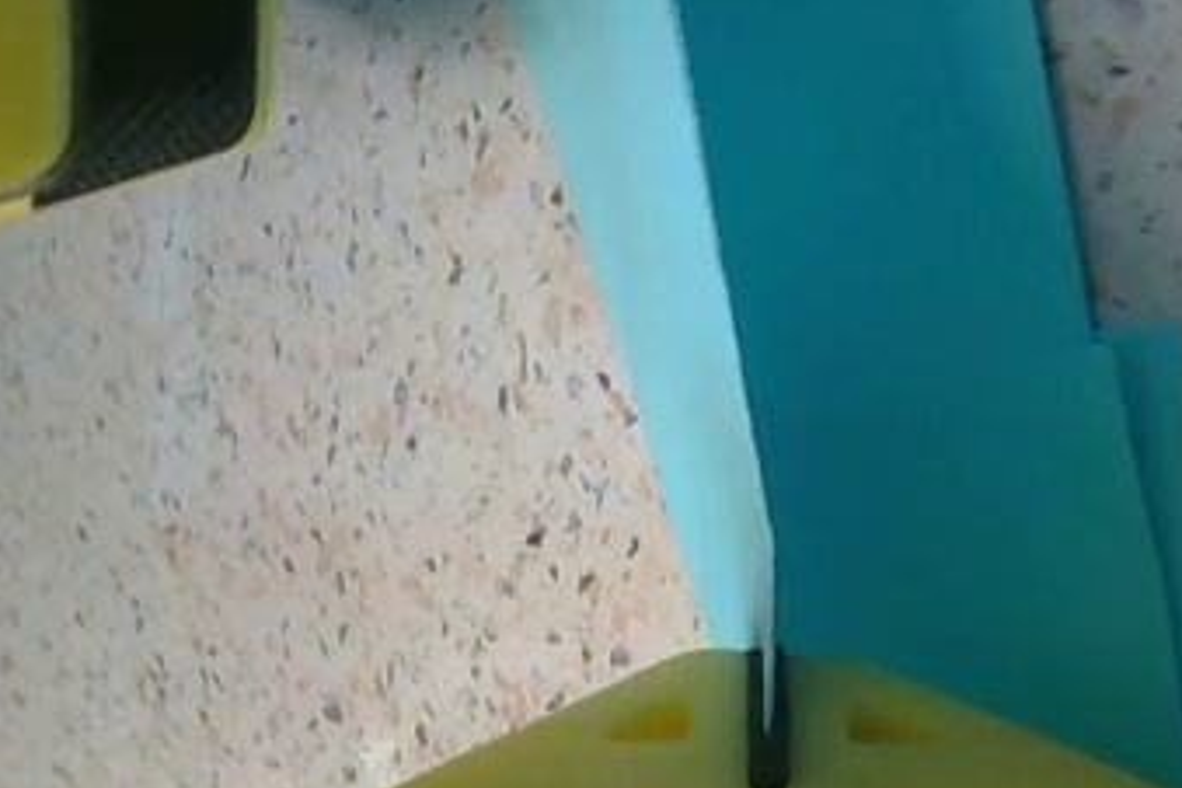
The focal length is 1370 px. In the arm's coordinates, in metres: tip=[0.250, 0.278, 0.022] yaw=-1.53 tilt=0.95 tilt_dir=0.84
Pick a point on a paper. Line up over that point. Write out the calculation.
Paper: pixel (807, 130)
Going straight down, the gripper lands at: (910, 698)
Offset right in the picture ≈ -0.009 m
Offset up in the picture ≈ 0.045 m
Picture right, in the arm's axes = (cos(yaw), sin(yaw)) = (cos(-1.53), sin(-1.53)) = (0.041, -0.999)
Picture up, in the arm's axes = (-sin(yaw), cos(yaw)) = (0.999, 0.041)
Move = offset right × picture right + offset up × picture up = -0.009 × (0.041, -0.999) + 0.045 × (0.999, 0.041) = (0.045, 0.011) m
New position = tip + move = (0.250, 0.278) + (0.045, 0.011) = (0.295, 0.289) m
Distance to move = √(0.045² + 0.011²) = 0.046 m
Lined up already (within 0.02 m)? 0.046 ≥ 0.02, so no
